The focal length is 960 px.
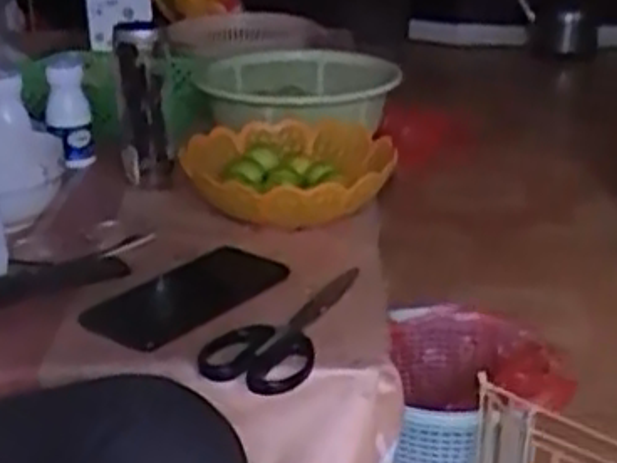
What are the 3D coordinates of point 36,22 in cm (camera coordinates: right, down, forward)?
(-63.6, -48.7, 225.4)

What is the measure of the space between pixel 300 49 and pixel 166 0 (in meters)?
0.38

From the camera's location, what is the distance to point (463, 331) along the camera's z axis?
116.3 centimetres

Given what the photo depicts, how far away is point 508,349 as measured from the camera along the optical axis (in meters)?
1.12

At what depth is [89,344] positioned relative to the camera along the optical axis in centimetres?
67.2

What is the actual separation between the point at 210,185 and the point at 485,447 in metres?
0.39

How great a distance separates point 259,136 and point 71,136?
0.655ft

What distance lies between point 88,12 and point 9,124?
0.53 metres

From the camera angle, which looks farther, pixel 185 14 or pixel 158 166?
pixel 185 14

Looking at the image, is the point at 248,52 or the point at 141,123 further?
the point at 248,52

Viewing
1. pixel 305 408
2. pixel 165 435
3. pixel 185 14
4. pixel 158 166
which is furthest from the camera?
pixel 185 14

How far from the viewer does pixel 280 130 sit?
974 millimetres

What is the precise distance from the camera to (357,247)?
2.658ft

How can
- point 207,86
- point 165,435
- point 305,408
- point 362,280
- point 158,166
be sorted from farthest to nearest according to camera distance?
1. point 207,86
2. point 158,166
3. point 362,280
4. point 305,408
5. point 165,435

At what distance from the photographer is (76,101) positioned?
0.99m

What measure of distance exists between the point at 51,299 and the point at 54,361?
0.258 feet

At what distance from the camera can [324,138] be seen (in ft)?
3.05

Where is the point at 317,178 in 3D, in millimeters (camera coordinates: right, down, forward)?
(8, -49, 888)

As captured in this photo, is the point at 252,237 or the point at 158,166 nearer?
the point at 252,237

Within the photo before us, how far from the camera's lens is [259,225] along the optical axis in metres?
0.83

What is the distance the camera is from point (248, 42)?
4.346 feet

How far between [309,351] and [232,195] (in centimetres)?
22.6

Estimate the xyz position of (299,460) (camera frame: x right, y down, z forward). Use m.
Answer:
(-0.006, 0.159, 0.666)
